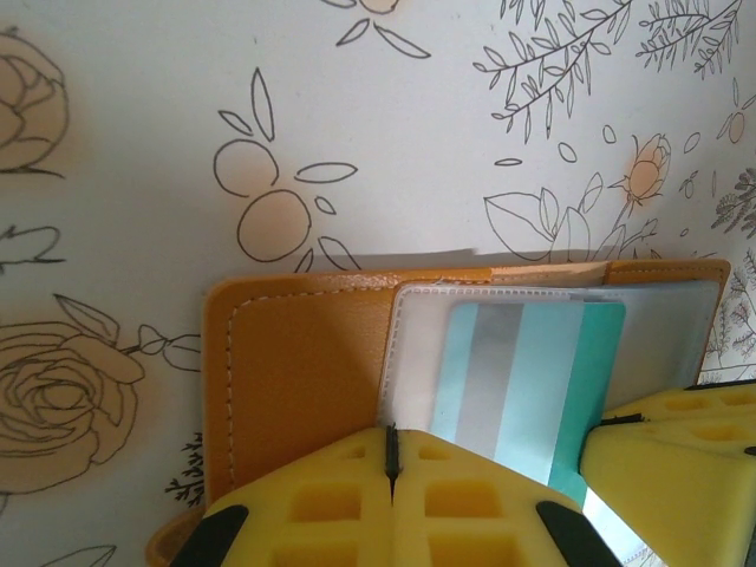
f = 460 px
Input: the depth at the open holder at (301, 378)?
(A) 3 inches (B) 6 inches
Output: (A)
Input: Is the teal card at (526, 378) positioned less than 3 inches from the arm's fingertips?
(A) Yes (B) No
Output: (A)
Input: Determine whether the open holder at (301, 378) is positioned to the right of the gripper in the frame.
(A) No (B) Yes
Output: (A)
